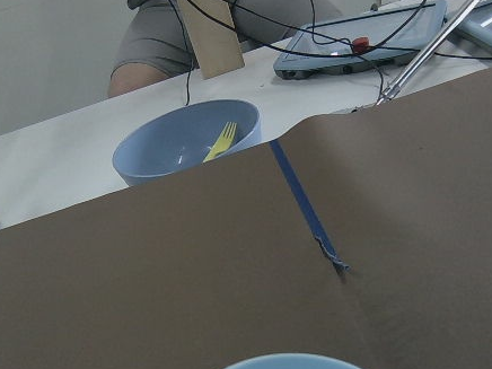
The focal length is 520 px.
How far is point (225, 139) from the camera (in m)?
0.73
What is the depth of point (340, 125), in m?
0.55
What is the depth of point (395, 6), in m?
1.05
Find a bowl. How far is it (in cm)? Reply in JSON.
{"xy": [173, 143], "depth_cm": 73.3}
